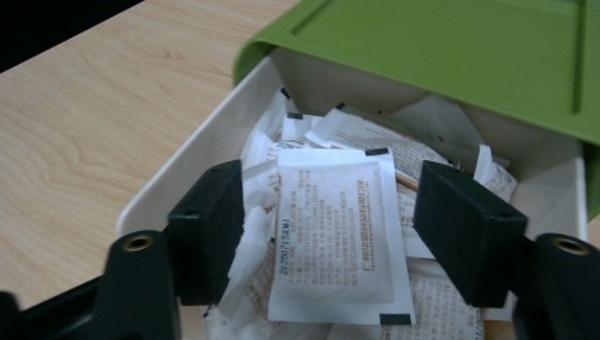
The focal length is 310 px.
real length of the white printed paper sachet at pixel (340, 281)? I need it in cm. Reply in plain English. Roughly 6.8 centimetres at its longest.
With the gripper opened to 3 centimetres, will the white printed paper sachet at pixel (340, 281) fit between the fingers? No.
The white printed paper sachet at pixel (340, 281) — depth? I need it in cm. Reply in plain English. That's 11.2 centimetres.
